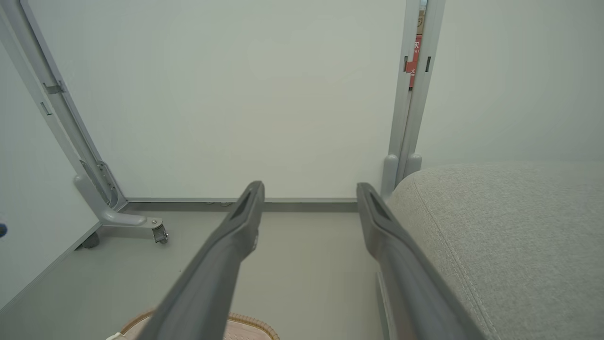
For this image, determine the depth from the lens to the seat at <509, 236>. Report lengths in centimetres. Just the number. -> 25.3
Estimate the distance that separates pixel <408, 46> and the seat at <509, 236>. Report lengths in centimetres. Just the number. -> 47.6
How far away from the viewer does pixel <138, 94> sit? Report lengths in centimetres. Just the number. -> 65.7
